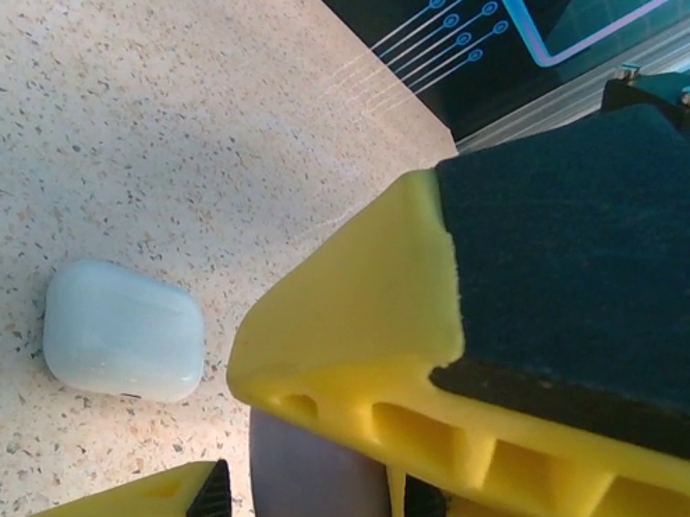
How far should the jaws open to grab the white case (cm)? Round it. 6
Camera distance of the white case (cm)? Round it. 18
